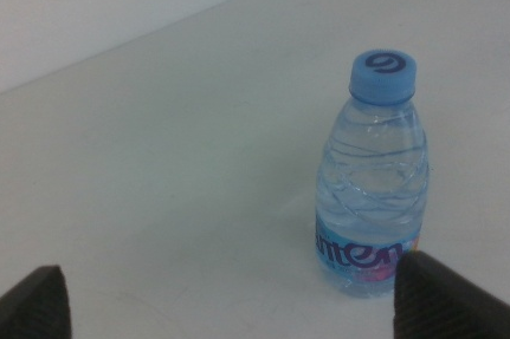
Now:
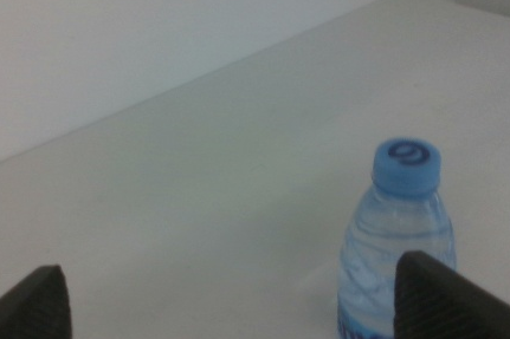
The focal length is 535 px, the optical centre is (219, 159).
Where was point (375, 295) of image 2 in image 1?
[352, 206]
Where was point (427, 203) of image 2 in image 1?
[403, 115]
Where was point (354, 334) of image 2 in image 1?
[330, 245]
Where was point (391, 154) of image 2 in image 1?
[368, 64]
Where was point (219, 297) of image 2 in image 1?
[203, 222]
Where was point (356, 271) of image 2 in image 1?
[334, 184]
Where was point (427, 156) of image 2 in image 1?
[403, 65]
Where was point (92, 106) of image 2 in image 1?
[75, 45]
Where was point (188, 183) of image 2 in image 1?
[172, 120]
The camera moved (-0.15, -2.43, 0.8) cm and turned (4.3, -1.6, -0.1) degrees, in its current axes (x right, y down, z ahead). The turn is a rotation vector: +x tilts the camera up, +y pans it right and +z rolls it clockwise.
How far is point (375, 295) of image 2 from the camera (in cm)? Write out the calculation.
In image 1: (352, 206)
Lens distortion: small
Corrected for the turn = (352, 206) rotated by (-4.3, 1.6, 0.1) degrees = (369, 248)
Parallax in y = 248 - 295 = -47 px
Pixels from centre = 248 - 159 = 89 px
Depth = (focal length * move down - pixels from centre * move ahead) / parallax = (535 * (-2.43) - 89 * 0.8) / (-47) = (-1300.05 - 71.2) / (-47) = -1371.25 / (-47) = 29.2 cm
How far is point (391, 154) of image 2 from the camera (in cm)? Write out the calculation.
In image 1: (368, 64)
Lens distortion: small
Corrected for the turn = (368, 64) rotated by (-4.3, 1.6, 0.1) degrees = (383, 105)
Parallax in y = 105 - 154 = -49 px
Pixels from centre = 105 - 159 = -54 px
Depth = (focal length * move down - pixels from centre * move ahead) / parallax = (535 * (-2.43) - (-54) * 0.8) / (-49) = (-1300.05 - (-43.2)) / (-49) = -1256.85 / (-49) = 25.6 cm
